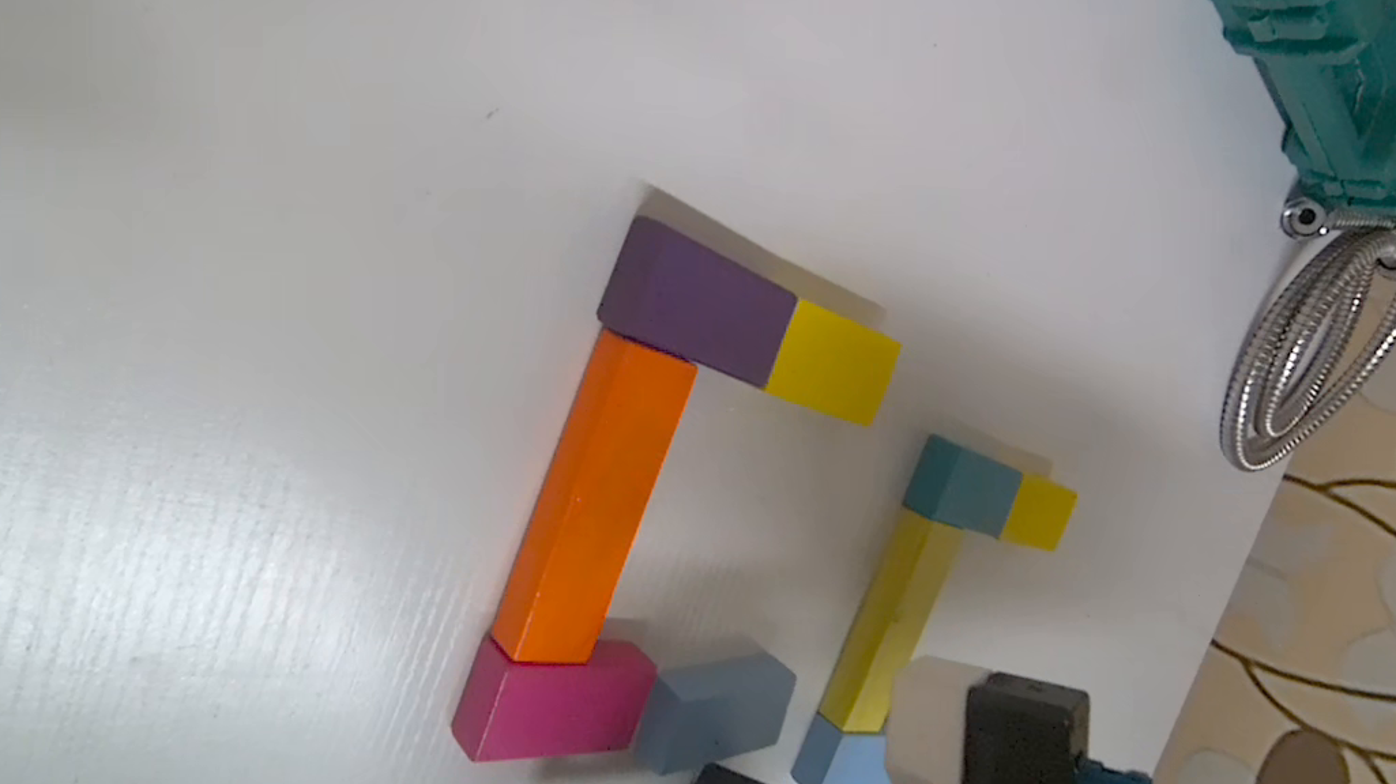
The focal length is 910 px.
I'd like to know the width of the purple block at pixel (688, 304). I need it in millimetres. Edge to edge, the purple block at pixel (688, 304) spans 28 mm.
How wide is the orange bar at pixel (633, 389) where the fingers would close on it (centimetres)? Edge to edge, the orange bar at pixel (633, 389) spans 3 cm.
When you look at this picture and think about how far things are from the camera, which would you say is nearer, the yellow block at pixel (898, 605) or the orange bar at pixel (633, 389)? Between the yellow block at pixel (898, 605) and the orange bar at pixel (633, 389), the one closer to the camera is the orange bar.
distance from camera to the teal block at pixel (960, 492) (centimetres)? The depth of the teal block at pixel (960, 492) is 37 cm.
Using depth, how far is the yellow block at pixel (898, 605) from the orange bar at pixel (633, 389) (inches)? The segment joining the yellow block at pixel (898, 605) and the orange bar at pixel (633, 389) has a length of 7 in.
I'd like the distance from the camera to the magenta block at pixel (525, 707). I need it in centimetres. Relative to the camera, the magenta block at pixel (525, 707) sits at a depth of 26 cm.
